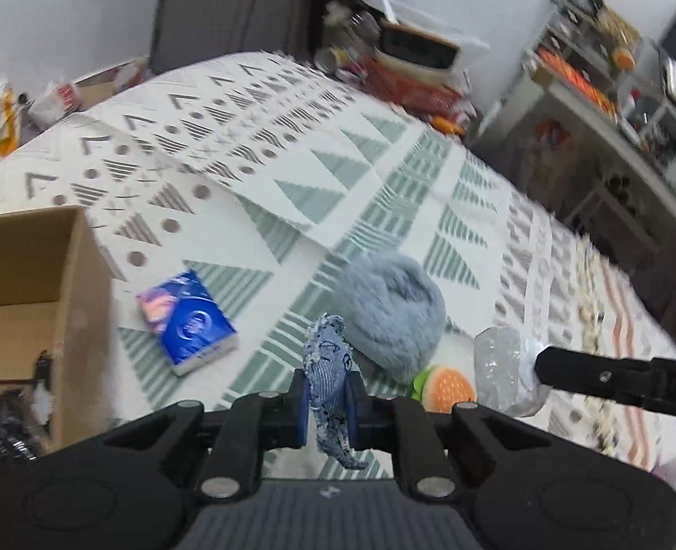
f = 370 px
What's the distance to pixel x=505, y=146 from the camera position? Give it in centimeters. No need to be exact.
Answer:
Somewhere near 93 centimeters.
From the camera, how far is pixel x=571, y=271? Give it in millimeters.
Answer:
Roughly 503 millimeters from the viewpoint.
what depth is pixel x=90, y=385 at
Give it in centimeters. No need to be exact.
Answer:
Close to 17 centimeters.
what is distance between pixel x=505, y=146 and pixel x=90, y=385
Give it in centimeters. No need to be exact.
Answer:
I get 107 centimeters.
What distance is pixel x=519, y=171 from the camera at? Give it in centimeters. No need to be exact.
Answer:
It's 89 centimeters away.
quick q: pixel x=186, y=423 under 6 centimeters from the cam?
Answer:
No.
